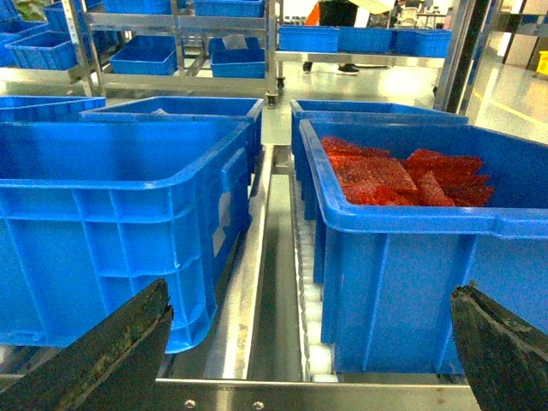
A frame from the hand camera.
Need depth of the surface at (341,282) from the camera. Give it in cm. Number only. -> 27.8
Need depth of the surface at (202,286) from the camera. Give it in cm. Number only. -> 32.7
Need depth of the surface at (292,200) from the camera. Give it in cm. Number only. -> 70.5
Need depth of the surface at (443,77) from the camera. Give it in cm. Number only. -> 96.0
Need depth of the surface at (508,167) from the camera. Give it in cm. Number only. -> 54.3
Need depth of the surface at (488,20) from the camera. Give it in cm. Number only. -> 83.0
